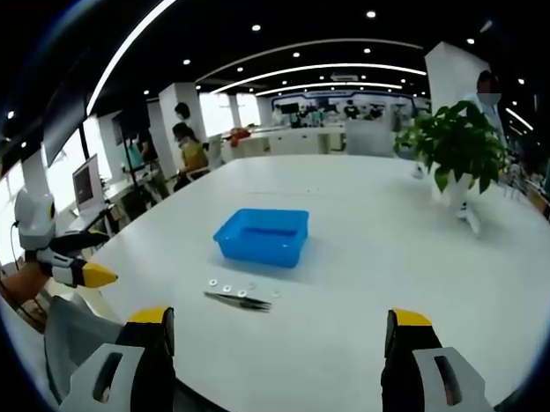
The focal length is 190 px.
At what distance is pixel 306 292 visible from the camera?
26.2cm

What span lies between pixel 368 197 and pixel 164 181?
2.668 metres

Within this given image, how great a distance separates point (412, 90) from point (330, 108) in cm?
291.4

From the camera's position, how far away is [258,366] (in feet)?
0.537

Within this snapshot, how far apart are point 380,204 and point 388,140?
1292 mm

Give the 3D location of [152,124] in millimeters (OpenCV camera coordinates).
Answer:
(-3090, -2138, 3665)

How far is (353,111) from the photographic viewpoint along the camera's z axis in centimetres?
471.7

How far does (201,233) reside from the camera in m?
0.465

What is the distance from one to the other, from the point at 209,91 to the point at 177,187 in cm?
441.8

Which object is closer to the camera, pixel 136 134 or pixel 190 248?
pixel 190 248

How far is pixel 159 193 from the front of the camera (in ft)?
7.266

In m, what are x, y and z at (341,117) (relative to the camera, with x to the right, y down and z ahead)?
(1.930, -2.651, 4.811)

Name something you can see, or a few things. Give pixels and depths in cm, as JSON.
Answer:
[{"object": "tweezers", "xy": [237, 299], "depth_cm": 26.6}]

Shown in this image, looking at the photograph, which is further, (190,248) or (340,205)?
(340,205)

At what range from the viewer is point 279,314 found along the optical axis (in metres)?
0.234

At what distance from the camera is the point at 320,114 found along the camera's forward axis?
192.66 inches

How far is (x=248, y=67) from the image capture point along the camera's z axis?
3.728 meters

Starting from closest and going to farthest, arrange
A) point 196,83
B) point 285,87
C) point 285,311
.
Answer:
1. point 285,311
2. point 196,83
3. point 285,87
